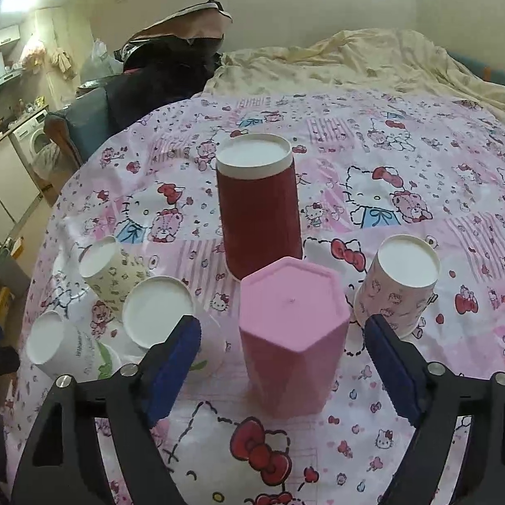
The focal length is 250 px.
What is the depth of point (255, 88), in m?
0.78
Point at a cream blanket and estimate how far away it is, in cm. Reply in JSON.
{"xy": [375, 60], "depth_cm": 91.2}
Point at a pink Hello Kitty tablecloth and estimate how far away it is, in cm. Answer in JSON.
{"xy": [478, 233], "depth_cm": 24.3}
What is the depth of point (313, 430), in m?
0.15
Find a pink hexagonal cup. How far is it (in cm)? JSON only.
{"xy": [293, 340], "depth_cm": 9.3}
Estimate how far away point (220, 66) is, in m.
1.02
